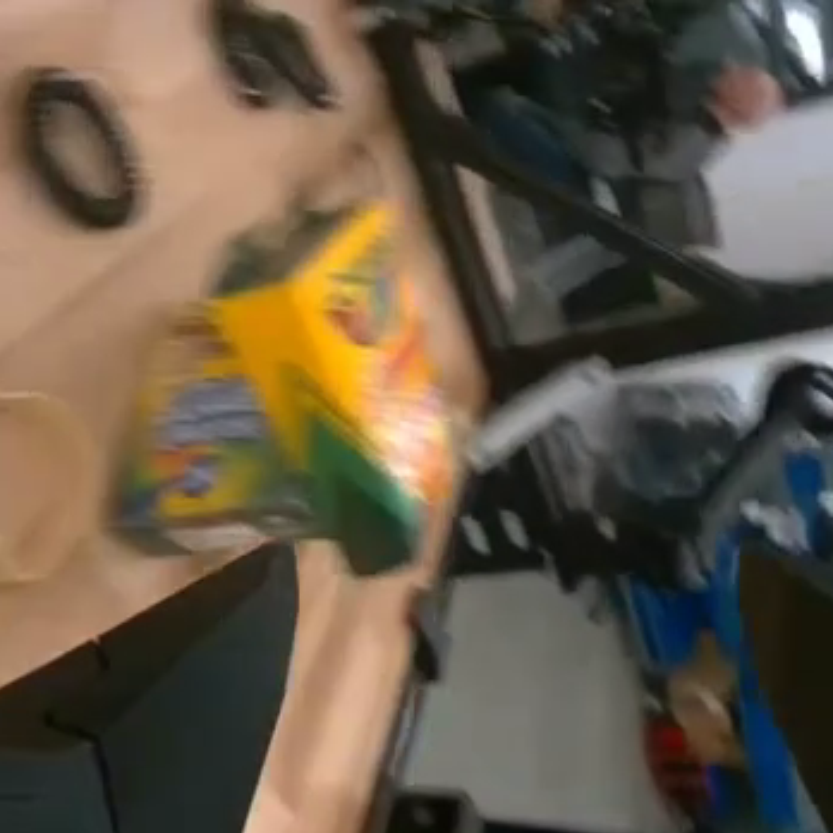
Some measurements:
### Left of the end effector or right of it, where's the yellow-and-green crayon box at (290, 444)?
left

### What depth does the camera see the yellow-and-green crayon box at (290, 444) at? Use millimeters. Digits only.
225

